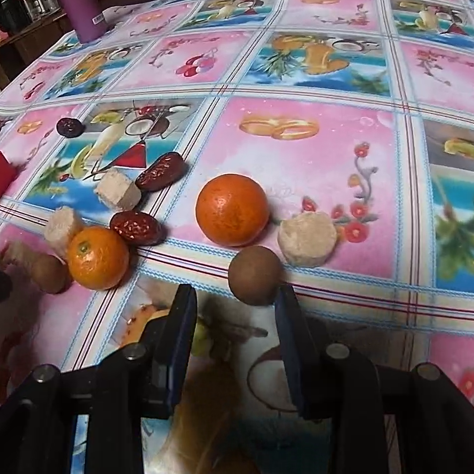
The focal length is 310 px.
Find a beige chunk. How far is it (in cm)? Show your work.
Location: (307, 237)
Edge pixels: (281, 250), (335, 229)
Size in the image = sqrt((335 - 281)^2 + (250 - 229)^2) = 58 px
Real size: about 2.6 cm
Distance from the camera = focal length * real size / size in the image = 310 * 2.6 / 58 = 13.9 cm
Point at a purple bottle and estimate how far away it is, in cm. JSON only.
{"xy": [87, 11], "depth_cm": 41.7}
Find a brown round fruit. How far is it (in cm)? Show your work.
Location: (257, 269)
Edge pixels: (244, 302), (264, 247)
Size in the image = sqrt((264 - 244)^2 + (302 - 247)^2) = 59 px
Real size: about 2.5 cm
Distance from the camera = focal length * real size / size in the image = 310 * 2.5 / 59 = 13.1 cm
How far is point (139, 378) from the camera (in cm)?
7.0
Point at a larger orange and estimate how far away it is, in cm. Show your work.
Location: (231, 210)
Edge pixels: (195, 210), (269, 210)
Size in the image = 269 - 195 = 74 px
Real size: about 3.4 cm
Distance from the camera = focal length * real size / size in the image = 310 * 3.4 / 74 = 14.2 cm
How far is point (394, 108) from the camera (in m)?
0.19
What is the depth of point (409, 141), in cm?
17.3
